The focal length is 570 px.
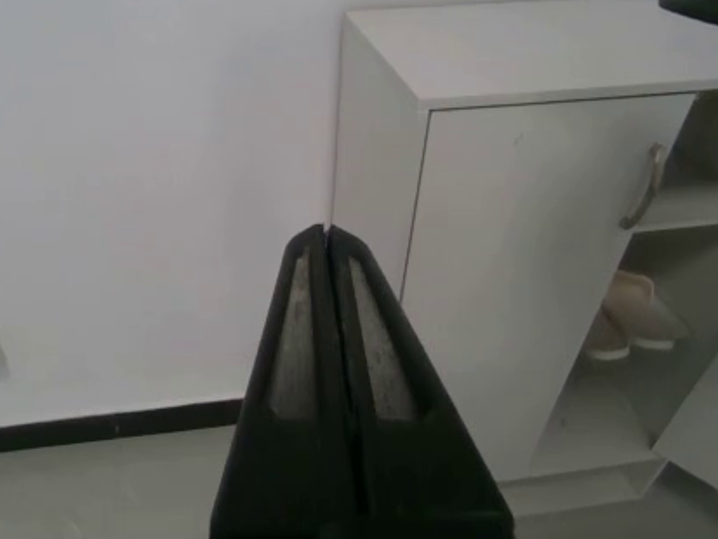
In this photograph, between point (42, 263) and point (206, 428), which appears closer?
point (42, 263)

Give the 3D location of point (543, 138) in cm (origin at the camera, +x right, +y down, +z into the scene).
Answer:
(15.6, -11.3, 51.6)

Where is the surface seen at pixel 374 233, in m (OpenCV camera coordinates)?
(0.016, -0.040, 0.650)

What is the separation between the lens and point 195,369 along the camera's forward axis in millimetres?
1014

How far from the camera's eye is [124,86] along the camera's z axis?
66.9 centimetres

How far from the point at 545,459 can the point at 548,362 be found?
1.025 feet

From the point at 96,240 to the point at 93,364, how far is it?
0.873 feet

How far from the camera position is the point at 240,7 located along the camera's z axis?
65.5cm

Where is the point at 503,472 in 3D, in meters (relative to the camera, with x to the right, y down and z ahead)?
(0.224, 0.320, 0.940)

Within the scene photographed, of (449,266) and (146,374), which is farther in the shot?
(146,374)

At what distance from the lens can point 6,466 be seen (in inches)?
39.10

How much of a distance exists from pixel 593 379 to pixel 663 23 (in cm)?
67.8

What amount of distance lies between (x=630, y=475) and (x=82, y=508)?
1002 mm

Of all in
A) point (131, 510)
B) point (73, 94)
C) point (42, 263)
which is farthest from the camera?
point (131, 510)

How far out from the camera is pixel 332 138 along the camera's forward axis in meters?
0.793

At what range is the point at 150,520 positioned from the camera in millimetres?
973

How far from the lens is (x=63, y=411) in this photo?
99.2 centimetres

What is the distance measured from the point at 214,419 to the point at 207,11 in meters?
0.762

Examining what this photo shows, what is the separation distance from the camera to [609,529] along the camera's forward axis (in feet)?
3.551

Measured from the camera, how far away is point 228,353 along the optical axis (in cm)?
101.2

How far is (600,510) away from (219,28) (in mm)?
1044

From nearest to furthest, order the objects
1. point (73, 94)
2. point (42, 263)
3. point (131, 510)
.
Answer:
point (73, 94) → point (42, 263) → point (131, 510)

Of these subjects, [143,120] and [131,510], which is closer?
[143,120]
